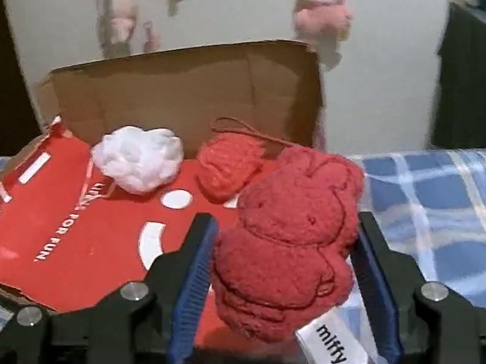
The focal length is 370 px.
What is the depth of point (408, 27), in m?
1.183
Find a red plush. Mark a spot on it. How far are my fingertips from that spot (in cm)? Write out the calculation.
Where the fingertips would meet: at (285, 230), depth ≈ 12.9 cm
Red plush: at (288, 240), depth ≈ 10.1 cm
Ahead = object depth − fingertip depth = 10.1 − 12.9 = -2.8 cm
Right of the fingertips ≈ 0.1 cm
Down from the fingertips ≈ -0.5 cm
Straight-line distance = √(ahead² + right² + down²) = √((-2.8)² + 0.1² + (-0.5)²) = 2.8 cm
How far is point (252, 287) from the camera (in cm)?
9.5
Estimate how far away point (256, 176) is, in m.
0.399
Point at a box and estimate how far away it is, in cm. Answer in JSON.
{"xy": [185, 84], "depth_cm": 40.1}
